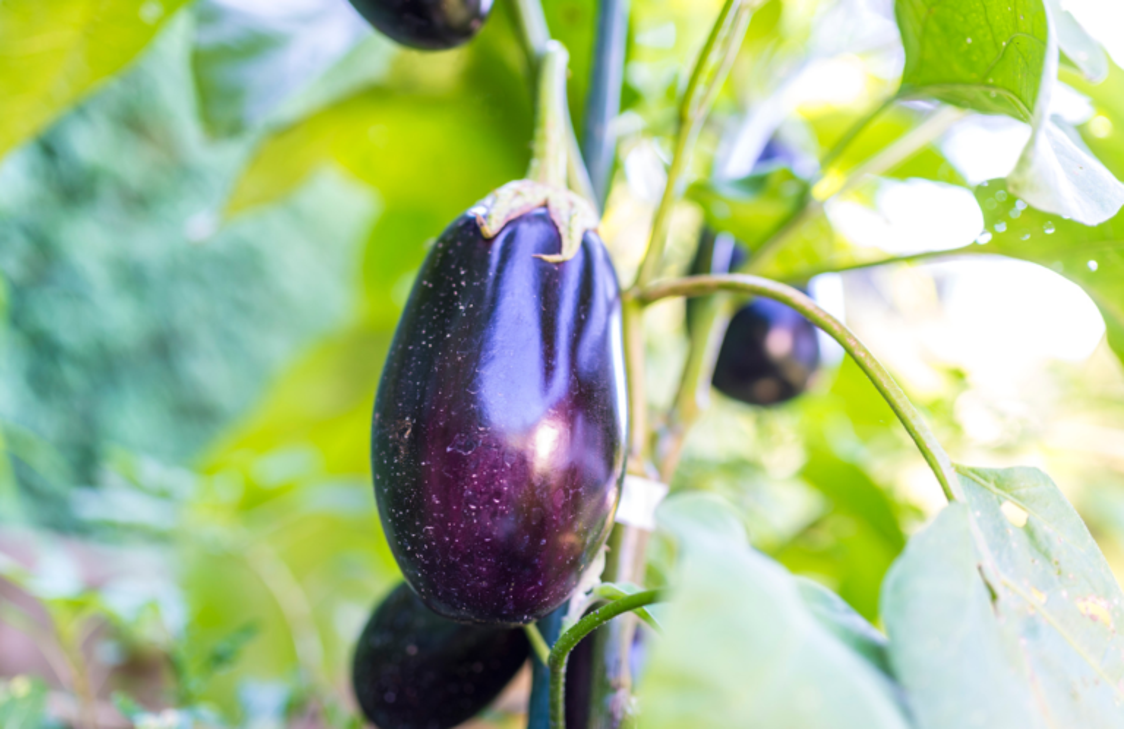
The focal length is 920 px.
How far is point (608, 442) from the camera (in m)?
0.31
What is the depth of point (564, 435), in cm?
29.4
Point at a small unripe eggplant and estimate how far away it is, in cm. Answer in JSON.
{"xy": [504, 415], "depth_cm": 29.1}
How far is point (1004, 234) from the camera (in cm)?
41.5
